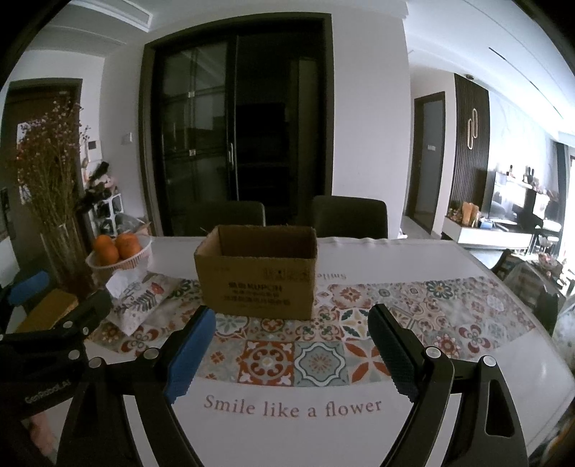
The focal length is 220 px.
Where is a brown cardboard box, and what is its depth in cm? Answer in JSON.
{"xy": [252, 271], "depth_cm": 39.3}
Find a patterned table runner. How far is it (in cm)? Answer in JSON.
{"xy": [470, 317], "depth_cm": 40.0}
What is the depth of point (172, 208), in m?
1.760
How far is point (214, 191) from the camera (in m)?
1.696
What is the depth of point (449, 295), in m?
0.484
